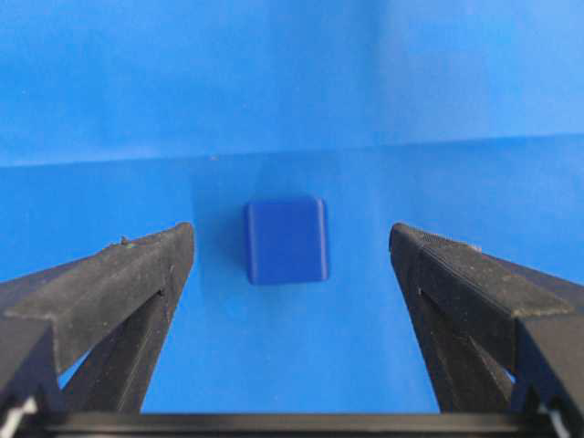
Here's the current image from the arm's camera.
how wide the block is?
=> 3.9 centimetres
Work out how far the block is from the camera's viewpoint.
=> 28.0 centimetres
